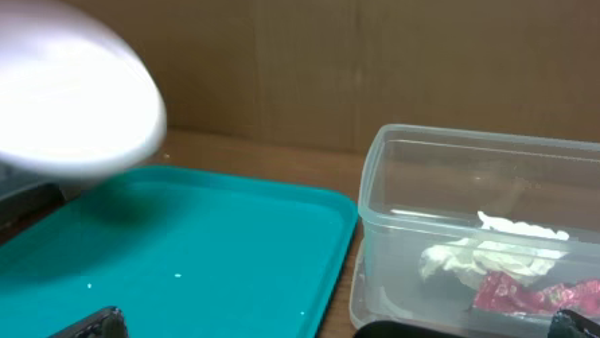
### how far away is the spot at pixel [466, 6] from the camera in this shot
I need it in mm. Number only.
512

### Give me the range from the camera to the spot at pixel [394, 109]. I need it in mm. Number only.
598

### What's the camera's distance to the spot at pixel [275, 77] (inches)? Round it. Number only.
25

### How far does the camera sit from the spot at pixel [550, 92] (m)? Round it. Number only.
0.52

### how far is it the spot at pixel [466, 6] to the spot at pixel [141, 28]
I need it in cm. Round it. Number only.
47

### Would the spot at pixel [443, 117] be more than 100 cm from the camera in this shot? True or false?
false

